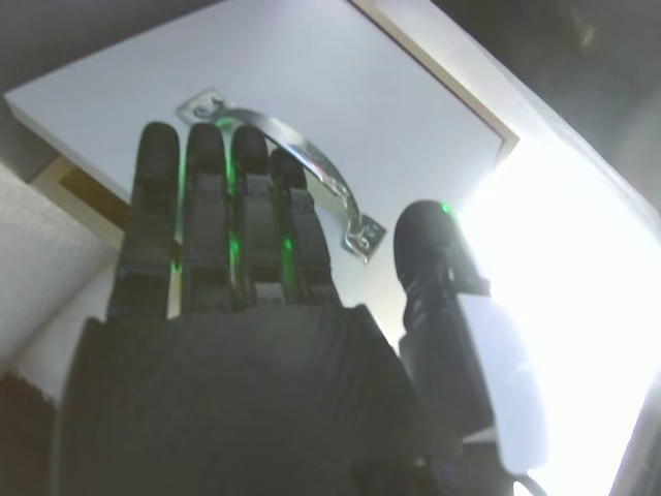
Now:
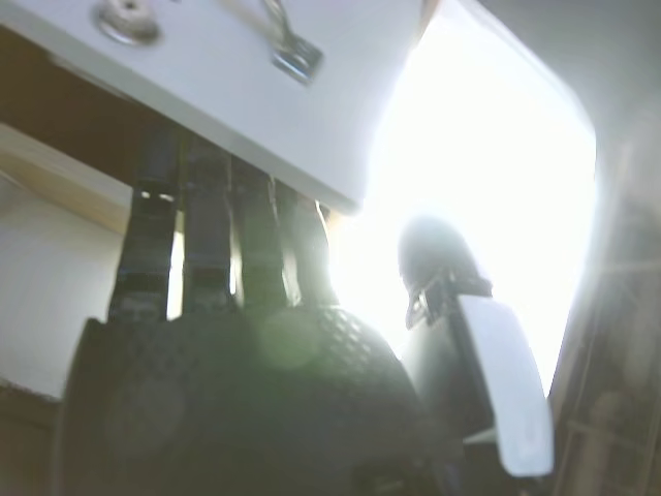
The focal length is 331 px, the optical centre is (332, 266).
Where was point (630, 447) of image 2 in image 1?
out of view
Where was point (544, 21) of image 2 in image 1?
[629, 140]
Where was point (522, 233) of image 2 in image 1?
[580, 355]
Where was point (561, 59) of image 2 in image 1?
[644, 177]
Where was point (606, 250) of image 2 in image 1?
out of view
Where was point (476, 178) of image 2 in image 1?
[537, 291]
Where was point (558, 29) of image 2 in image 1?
[643, 149]
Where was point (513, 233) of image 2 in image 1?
[571, 353]
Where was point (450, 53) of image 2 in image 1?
[526, 165]
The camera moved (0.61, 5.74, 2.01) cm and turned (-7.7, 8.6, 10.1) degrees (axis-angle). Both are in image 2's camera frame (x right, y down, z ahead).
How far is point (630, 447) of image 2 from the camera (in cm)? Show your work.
In image 1: out of view, so can't triangulate
Depth by eye ≈ 145.0 cm
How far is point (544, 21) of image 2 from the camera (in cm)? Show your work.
In image 1: (629, 140)
Lens distortion: too large to triangulate
Depth by eye ≈ 53.4 cm
